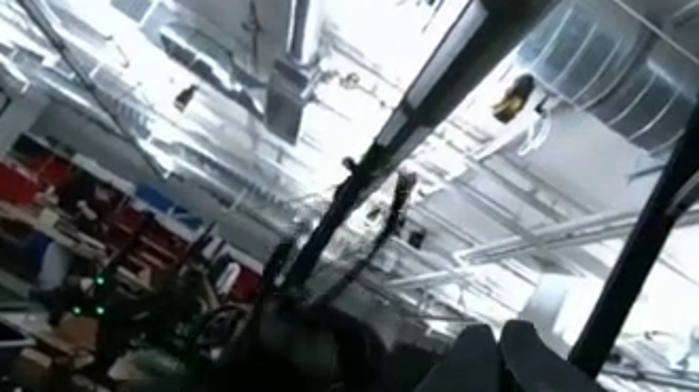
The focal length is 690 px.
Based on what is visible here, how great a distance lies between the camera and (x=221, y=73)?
477.2 cm

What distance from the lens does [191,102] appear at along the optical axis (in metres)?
4.853

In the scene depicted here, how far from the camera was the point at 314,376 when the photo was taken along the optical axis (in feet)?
1.232

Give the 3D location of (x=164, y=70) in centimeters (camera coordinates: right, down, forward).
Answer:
(-121.7, -82.6, 483.0)

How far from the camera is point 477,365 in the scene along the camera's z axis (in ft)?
0.282

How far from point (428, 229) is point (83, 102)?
2.476m

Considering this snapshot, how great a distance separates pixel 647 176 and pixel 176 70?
3134 millimetres

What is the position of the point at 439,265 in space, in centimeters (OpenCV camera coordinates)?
(65.1, 50.2, 487.0)

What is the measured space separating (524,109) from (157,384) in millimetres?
3219

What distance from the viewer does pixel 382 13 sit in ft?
11.394

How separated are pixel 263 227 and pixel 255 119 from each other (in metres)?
0.743

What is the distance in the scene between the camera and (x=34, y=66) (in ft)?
15.741

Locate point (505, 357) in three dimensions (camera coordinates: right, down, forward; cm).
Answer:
(2.1, 2.2, 9.0)

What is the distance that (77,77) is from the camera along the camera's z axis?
4844 millimetres

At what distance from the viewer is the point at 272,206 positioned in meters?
4.921

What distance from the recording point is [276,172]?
4.948 m
